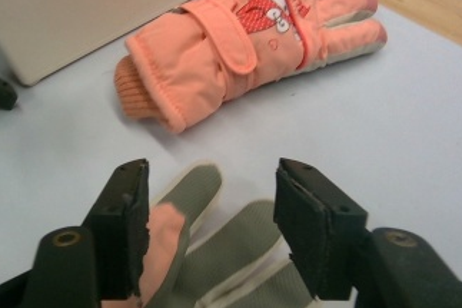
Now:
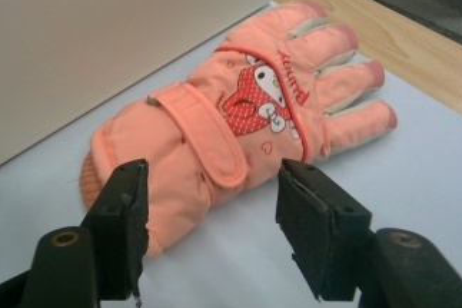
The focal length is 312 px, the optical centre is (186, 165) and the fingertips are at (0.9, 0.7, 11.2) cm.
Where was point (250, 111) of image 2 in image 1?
[259, 15]
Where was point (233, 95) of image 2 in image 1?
[245, 5]
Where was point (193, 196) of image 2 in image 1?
[212, 81]
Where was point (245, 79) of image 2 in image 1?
out of view
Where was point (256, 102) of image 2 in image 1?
[265, 7]
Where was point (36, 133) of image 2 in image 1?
[74, 52]
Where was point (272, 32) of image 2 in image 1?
out of view
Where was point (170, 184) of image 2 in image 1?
[193, 67]
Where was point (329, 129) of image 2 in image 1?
[327, 36]
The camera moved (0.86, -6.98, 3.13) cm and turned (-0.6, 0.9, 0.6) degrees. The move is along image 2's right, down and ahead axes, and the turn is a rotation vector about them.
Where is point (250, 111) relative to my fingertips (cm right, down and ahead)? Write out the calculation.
Same point in image 1: (259, 15)
Lens distortion: small
Corrected for the turn = (259, 15) rotated by (0.6, -0.9, -0.6) degrees = (253, 11)
Shift in y = 11 - 111 = -100 px
Pixels from centre = 11 - 165 = -154 px
Depth = (focal length * move down - pixels from centre * move ahead) / shift = (312 * (-6.98) - (-154) * 3.13) / (-100) = (-2177.76 - (-482.02)) / (-100) = -1695.74 / (-100) = 17.0 cm
Right of the camera = (x - centre x) * depth / focal length = (250 - 186) * 17.0 / 312 = 3.5 cm
Down from the camera = (y - centre y) * depth / focal length = (111 - 165) * 17.0 / 312 = -2.9 cm
Offset = (right, down, depth) - fingertips = (3.5, -2.9, 17.0) - (0.9, 0.7, 11.2) = (2.6, -3.6, 5.8) cm
Would closing now pinch that exact spot? no
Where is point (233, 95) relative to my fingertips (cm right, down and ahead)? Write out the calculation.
Same point in image 1: (245, 5)
Lens distortion: small
Corrected for the turn = (245, 5) rotated by (0.6, -0.9, -0.6) degrees = (239, 1)
Shift in y = 1 - 95 = -94 px
Pixels from centre = 1 - 165 = -164 px
Depth = (focal length * move down - pixels from centre * move ahead) / shift = (312 * (-6.98) - (-164) * 3.13) / (-94) = (-2177.76 - (-513.32)) / (-94) = -1664.44 / (-94) = 17.7 cm
Right of the camera = (x - centre x) * depth / focal length = (233 - 186) * 17.7 / 312 = 2.7 cm
Down from the camera = (y - centre y) * depth / focal length = (95 - 165) * 17.7 / 312 = -4.0 cm
Offset = (right, down, depth) - fingertips = (2.7, -4.0, 17.7) - (0.9, 0.7, 11.2) = (1.8, -4.7, 6.5) cm
Would closing now pinch that exact spot? no
